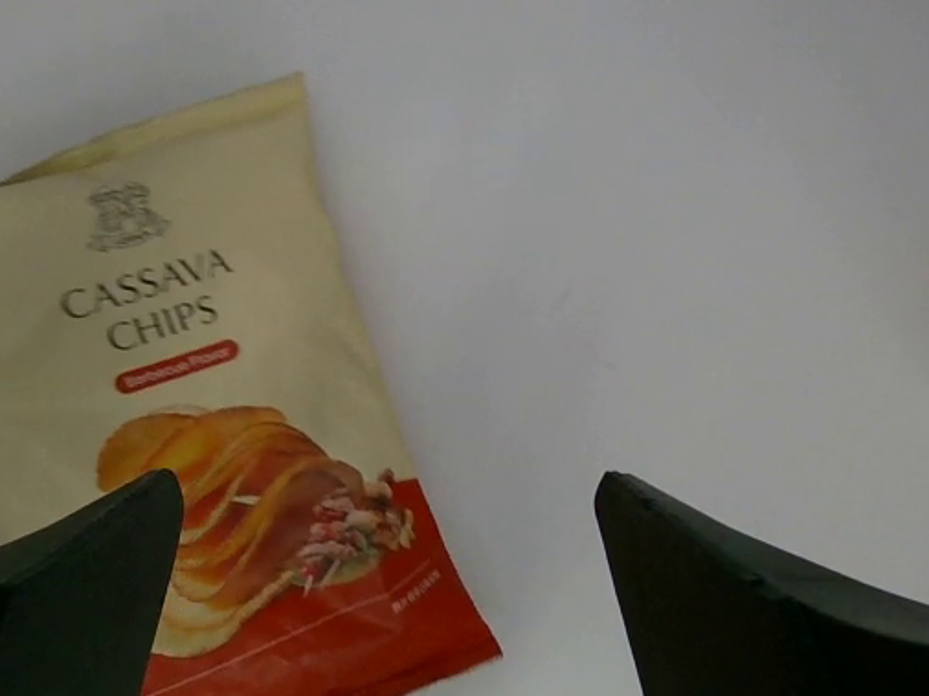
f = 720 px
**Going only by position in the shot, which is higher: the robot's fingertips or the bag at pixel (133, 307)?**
the bag at pixel (133, 307)

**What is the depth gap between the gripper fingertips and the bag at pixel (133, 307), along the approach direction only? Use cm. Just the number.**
13

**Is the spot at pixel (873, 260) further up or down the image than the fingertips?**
up

